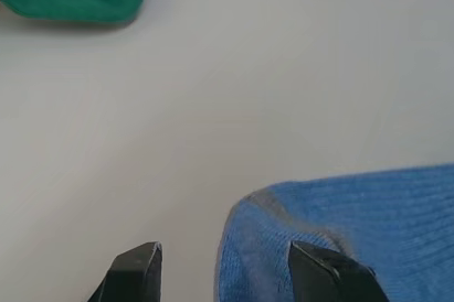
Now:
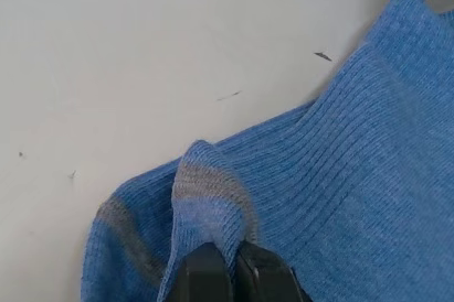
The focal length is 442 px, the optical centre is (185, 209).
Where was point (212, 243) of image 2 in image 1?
moved
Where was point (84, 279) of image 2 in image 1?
moved
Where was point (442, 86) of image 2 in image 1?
out of view
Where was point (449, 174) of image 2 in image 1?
out of view
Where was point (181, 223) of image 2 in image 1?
moved
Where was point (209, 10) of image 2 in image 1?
[355, 137]
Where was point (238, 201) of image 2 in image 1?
moved
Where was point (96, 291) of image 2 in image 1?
moved
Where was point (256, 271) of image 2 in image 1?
on the gripper
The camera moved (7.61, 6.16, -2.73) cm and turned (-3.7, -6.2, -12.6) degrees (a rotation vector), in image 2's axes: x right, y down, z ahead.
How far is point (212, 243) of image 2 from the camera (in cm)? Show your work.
Match in image 1: it moved, so can't triangulate
Depth ≈ 9.1 cm
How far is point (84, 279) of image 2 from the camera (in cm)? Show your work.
Match in image 1: it moved, so can't triangulate
Depth ≈ 10.9 cm
